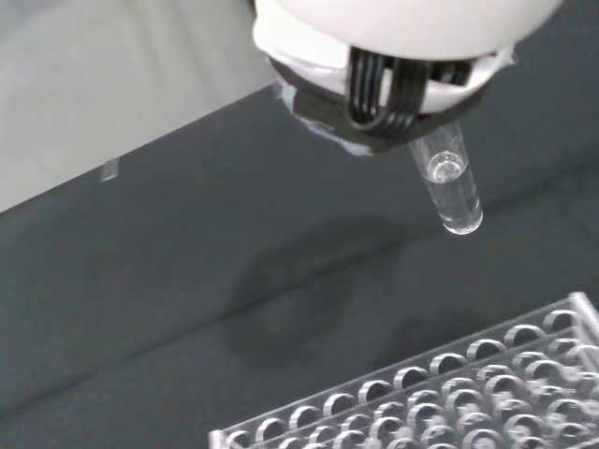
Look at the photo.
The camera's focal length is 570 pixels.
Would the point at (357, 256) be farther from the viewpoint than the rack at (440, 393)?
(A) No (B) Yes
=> B
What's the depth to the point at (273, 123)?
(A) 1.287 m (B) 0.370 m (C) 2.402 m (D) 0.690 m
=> D
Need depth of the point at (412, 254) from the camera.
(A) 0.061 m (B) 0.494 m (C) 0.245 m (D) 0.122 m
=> B
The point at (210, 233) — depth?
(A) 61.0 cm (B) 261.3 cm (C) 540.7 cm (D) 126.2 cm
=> A
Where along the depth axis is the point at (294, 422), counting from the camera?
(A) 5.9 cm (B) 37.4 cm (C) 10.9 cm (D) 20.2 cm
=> B
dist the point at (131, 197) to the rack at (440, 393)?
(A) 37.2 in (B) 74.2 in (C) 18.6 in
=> C
